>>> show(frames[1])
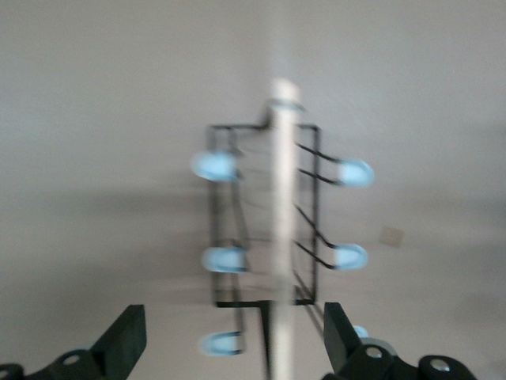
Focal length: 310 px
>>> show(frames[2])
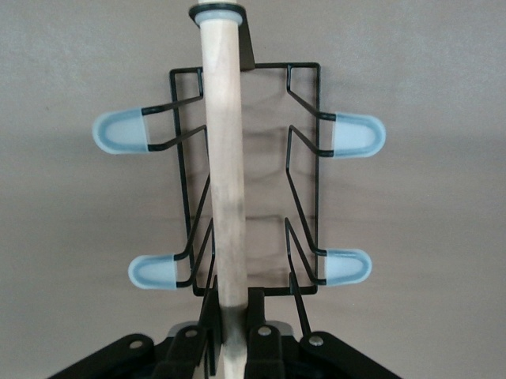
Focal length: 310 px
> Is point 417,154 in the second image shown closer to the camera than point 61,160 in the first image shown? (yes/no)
yes
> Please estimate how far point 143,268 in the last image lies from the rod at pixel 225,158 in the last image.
0.077 metres
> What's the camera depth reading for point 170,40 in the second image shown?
0.262 metres
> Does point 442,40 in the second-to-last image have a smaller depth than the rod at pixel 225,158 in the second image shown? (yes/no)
no
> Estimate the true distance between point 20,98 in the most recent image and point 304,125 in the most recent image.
0.262 metres
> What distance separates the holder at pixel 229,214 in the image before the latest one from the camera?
0.385 metres
